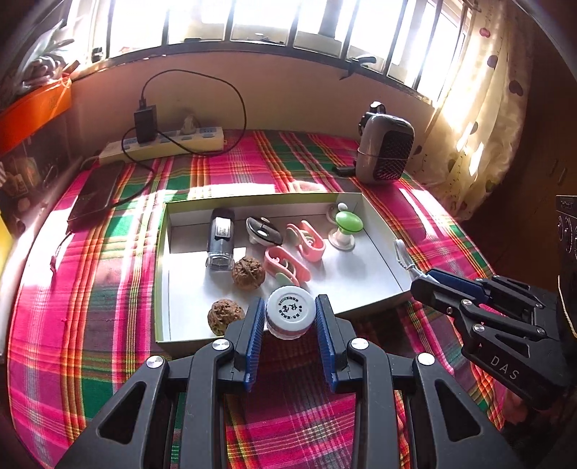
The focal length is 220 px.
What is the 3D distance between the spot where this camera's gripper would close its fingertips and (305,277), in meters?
0.077

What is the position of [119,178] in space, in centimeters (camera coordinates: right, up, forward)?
(-27.8, 11.0, 27.6)

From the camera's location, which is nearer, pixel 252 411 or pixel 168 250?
pixel 252 411

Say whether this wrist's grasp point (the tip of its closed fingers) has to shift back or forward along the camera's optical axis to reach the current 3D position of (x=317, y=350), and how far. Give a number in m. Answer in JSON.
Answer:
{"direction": "forward", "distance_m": 0.039}

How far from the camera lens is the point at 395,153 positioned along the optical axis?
0.332m

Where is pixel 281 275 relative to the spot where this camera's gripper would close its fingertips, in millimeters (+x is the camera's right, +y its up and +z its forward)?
(-6, 9, 64)

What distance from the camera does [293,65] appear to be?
38.0 cm

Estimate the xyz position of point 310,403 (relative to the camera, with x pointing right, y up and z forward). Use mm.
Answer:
(17, -120, 137)

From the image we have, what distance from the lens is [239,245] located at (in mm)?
227

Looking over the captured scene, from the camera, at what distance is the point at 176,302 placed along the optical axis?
0.561 feet

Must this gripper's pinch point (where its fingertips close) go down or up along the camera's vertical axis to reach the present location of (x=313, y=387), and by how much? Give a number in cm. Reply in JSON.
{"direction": "down", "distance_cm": 7.6}

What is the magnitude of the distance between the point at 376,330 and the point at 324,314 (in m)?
0.120

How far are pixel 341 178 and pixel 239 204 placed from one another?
0.719 ft

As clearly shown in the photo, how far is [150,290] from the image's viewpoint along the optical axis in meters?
0.174

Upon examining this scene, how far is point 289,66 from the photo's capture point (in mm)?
381

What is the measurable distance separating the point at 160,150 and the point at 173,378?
1.290 feet

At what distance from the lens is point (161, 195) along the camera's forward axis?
0.262 meters

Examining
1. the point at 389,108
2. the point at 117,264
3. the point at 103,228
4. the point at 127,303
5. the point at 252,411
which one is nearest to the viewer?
the point at 252,411

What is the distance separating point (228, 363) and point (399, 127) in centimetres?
39.2

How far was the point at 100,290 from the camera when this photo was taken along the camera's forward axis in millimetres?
158

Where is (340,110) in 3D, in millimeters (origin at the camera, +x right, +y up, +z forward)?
(136, 353, 496)

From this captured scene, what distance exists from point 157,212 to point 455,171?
2.799ft

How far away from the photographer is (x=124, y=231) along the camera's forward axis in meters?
0.212

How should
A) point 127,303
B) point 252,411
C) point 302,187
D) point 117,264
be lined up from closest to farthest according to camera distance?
point 252,411 → point 127,303 → point 117,264 → point 302,187

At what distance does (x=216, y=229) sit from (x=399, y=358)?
18.5cm

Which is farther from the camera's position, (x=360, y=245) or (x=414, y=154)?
(x=414, y=154)

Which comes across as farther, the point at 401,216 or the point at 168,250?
the point at 401,216
